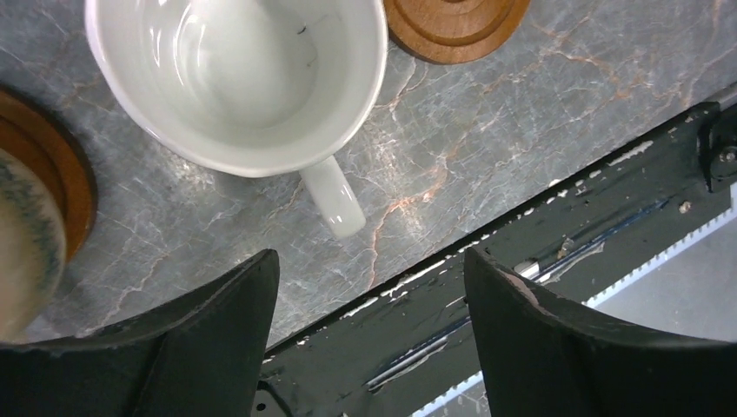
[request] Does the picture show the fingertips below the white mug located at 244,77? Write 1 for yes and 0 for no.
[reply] 1.
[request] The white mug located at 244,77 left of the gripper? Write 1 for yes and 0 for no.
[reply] 1
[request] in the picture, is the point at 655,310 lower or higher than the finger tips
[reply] The point at 655,310 is lower in the picture.
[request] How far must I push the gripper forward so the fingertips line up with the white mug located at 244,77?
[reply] Around 99 millimetres forward.
